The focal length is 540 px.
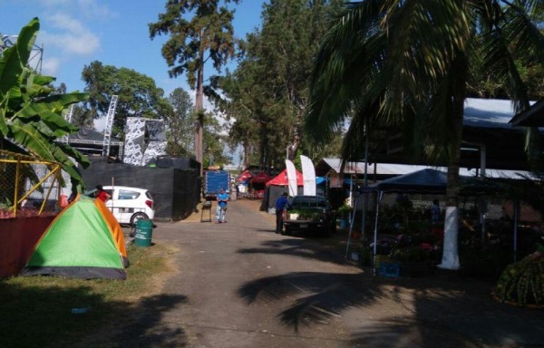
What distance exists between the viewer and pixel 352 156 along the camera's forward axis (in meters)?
15.5

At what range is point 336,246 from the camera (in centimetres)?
1828

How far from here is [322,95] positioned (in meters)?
12.1

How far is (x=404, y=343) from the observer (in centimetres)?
662

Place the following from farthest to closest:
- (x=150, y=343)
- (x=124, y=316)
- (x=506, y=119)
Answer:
(x=506, y=119) → (x=124, y=316) → (x=150, y=343)

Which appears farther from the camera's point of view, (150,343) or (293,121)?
(293,121)

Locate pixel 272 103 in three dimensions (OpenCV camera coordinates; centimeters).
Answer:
(3, -532, 4106)

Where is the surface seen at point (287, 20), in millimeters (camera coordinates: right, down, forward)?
(1149, -11124, 39250)

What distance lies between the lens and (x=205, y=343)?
6445 millimetres

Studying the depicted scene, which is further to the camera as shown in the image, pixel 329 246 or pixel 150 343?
pixel 329 246

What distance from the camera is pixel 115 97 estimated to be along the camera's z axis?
32375 millimetres

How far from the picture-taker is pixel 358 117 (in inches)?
557

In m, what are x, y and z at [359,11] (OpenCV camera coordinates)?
(1.79, -3.33, 11.09)

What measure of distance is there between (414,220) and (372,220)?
91.9 inches

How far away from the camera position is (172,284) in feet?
34.1

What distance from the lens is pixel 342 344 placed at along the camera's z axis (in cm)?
653

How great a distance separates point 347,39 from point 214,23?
93.6ft

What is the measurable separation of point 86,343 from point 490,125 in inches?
438

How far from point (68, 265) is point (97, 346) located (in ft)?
14.4

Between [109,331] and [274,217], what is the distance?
88.4 ft

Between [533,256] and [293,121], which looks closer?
[533,256]

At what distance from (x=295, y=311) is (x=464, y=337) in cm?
248

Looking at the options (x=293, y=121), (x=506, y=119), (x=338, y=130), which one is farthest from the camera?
(x=293, y=121)
